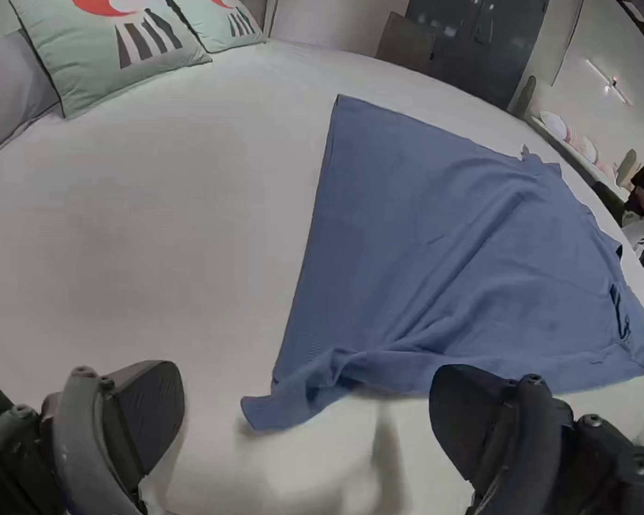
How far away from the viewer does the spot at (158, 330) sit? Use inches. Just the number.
5.0
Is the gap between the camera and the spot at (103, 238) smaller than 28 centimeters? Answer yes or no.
yes
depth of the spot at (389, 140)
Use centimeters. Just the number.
32.8
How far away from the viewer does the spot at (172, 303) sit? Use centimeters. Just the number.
13.9
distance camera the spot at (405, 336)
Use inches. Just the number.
6.2
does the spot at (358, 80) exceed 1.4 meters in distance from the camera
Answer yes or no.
no
